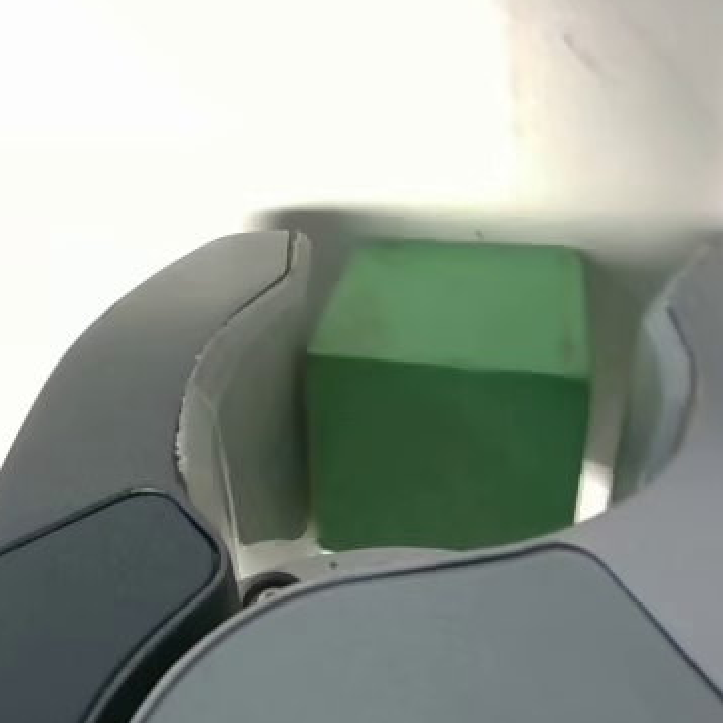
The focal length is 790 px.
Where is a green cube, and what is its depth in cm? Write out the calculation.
Position in the image: (448, 354)
Edges: (308, 395), (589, 395)
Apparent span = 589 − 308 = 281 px
Real span ≈ 3.8 cm
Distance from the camera = focal length × real span ÷ apparent span = 790 × 3.8 ÷ 281 = 10.7 cm
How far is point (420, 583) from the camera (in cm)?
6.0
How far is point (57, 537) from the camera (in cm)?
7.1
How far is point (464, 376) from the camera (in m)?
0.11
